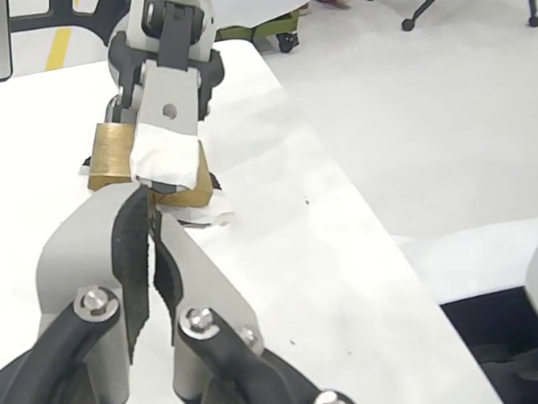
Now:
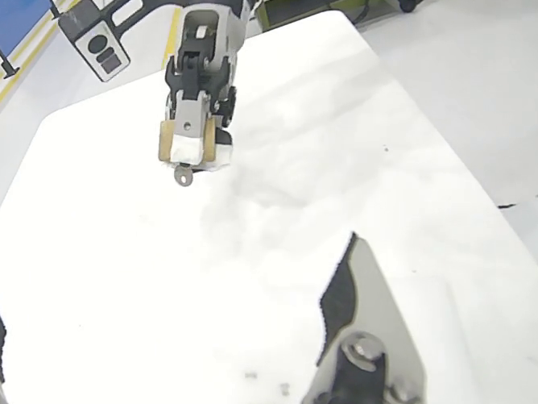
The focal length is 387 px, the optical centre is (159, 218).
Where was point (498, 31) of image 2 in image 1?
[357, 82]
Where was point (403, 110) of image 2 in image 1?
[320, 158]
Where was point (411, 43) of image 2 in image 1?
[286, 82]
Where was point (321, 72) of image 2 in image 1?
[235, 103]
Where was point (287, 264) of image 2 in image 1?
hidden
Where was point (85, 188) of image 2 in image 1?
out of view
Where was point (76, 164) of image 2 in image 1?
out of view
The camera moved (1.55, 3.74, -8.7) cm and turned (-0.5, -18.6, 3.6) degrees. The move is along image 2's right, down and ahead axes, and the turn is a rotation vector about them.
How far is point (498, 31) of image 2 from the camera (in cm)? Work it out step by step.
In image 1: (357, 82)
Lens distortion: too large to triangulate
Estimated depth ~ 138.7 cm
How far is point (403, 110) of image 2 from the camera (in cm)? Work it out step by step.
In image 1: (320, 158)
Lens distortion: too large to triangulate
Estimated depth ~ 41.7 cm
